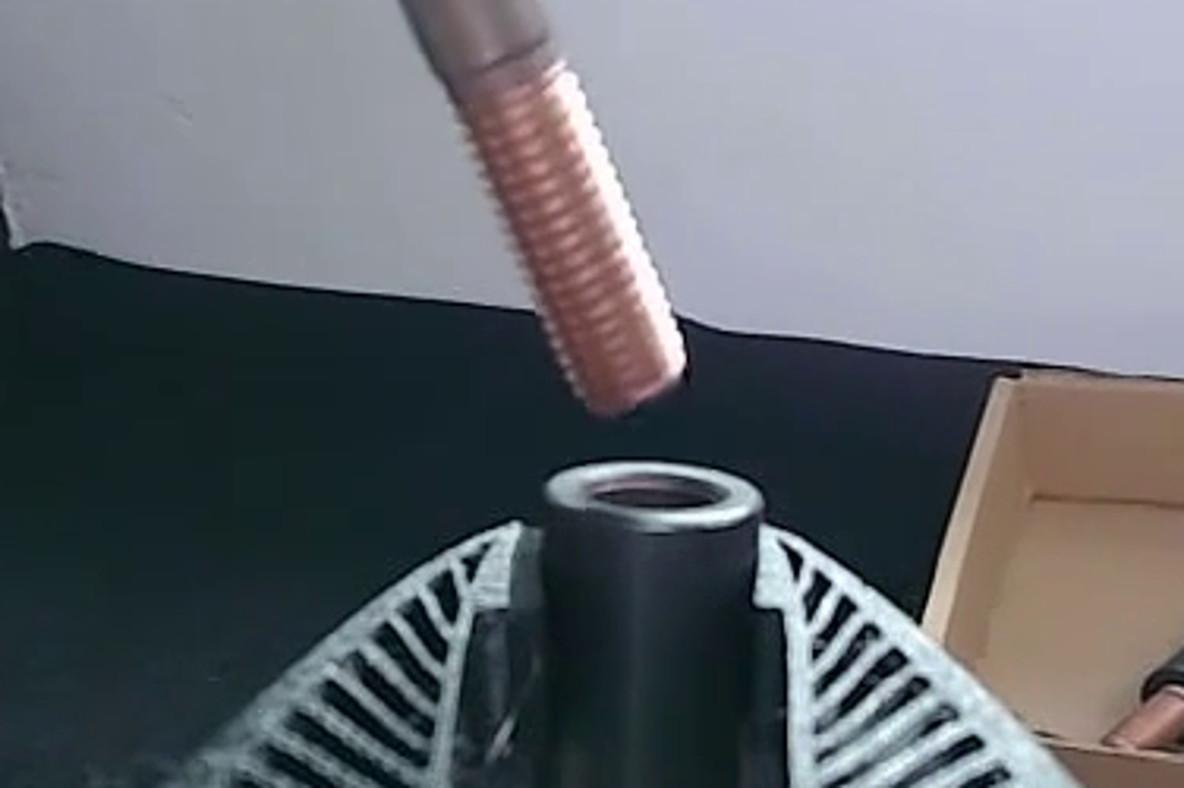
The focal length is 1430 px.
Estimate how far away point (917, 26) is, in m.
0.476
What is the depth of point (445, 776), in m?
0.100
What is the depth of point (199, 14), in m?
0.619
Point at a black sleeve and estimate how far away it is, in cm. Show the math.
Pixel: (647, 682)
Edge pixels: (538, 683), (751, 702)
Size in pixels = sqrt((751 - 538)^2 + (702 - 683)^2) = 214 px
Actual size: about 1.9 cm
Depth = focal length * actual size / size in pixels = 1430 * 1.9 / 214 = 12.7 cm
